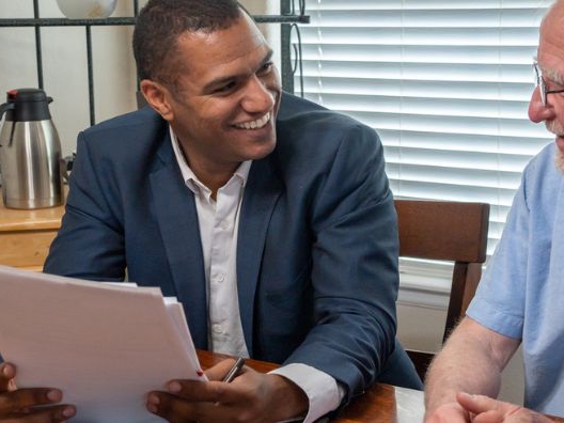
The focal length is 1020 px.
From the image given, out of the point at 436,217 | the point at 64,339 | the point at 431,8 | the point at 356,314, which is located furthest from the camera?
the point at 431,8

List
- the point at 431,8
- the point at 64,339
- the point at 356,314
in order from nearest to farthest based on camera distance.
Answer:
the point at 64,339
the point at 356,314
the point at 431,8

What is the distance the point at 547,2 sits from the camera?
2.44 meters

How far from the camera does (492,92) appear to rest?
8.73 feet

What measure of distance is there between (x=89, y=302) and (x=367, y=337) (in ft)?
1.87

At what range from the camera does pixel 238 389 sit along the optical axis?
1.30 m

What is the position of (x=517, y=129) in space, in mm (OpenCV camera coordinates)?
(615, -213, 2655)

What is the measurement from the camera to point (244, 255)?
1735 mm

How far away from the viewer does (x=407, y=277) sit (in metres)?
2.88

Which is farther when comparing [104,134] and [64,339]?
[104,134]

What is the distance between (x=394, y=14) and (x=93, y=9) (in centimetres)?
80

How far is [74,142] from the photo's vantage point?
3199 millimetres

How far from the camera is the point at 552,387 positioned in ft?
4.92

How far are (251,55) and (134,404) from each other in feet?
2.13

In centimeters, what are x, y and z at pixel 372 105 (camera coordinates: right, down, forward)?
(25, -30, 284)

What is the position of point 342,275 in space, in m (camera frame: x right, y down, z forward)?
(0.10, 0.10, 1.66)

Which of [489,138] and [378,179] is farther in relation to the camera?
[489,138]

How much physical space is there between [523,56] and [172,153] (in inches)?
45.3

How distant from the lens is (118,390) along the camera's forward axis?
1282mm

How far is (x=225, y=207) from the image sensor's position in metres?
1.77

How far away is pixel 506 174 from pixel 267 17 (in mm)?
757

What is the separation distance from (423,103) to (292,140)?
1.05 meters

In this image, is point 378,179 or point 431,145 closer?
point 378,179
